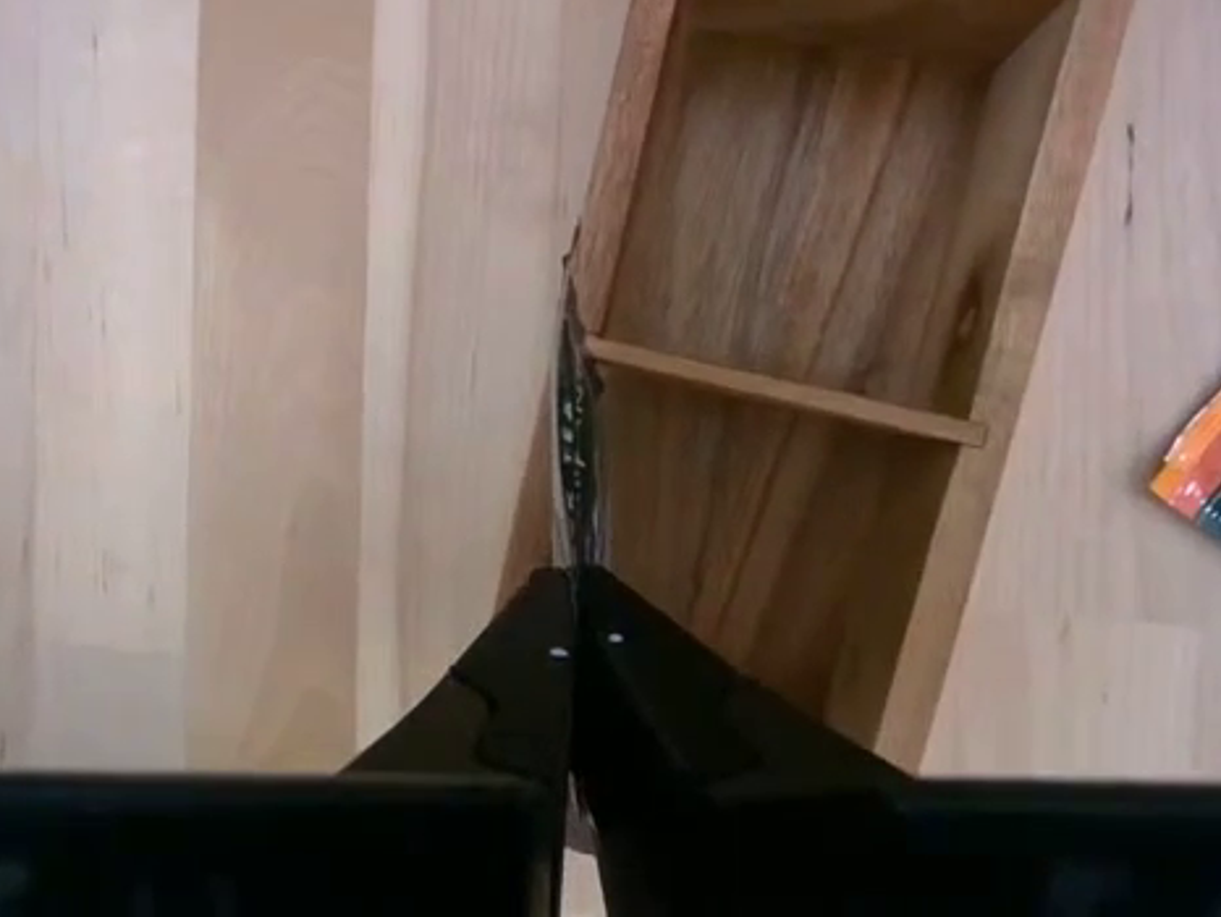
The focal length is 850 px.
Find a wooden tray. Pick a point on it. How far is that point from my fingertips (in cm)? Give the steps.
Where the fingertips would meet: pixel (573, 603), depth: about 11.0 cm
Wooden tray: pixel (850, 121), depth: about 18.0 cm
Forward = object depth - fingertip depth = 18.0 - 11.0 = 7.0 cm
Right of the fingertips: about 6.6 cm
Down from the fingertips: about -9.0 cm
Total distance = sqrt(forward^2 + right^2 + down^2) = sqrt(7.0^2 + 6.6^2 + (-9.0)^2) = 13.2 cm
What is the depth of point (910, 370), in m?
0.178
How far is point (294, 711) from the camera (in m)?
0.219
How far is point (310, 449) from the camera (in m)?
0.215
